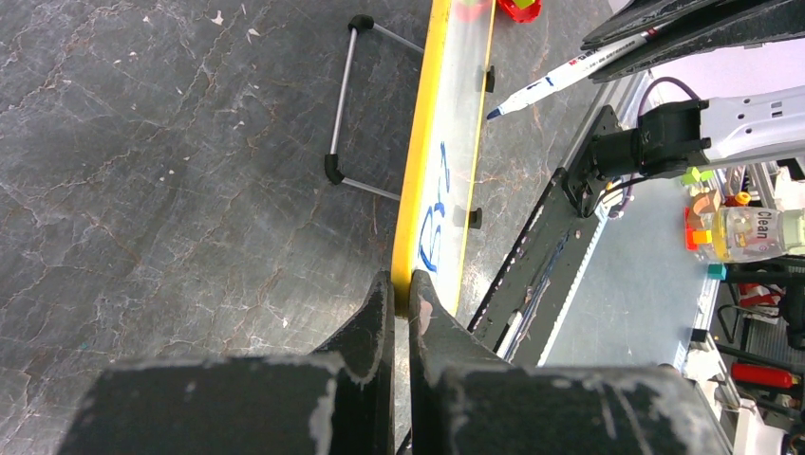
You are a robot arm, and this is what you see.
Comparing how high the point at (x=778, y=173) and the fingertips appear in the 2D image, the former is higher.
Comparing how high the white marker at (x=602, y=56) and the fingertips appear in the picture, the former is higher.
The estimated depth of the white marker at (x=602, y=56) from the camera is 0.186m.
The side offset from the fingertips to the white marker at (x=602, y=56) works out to 0.091m to the right.
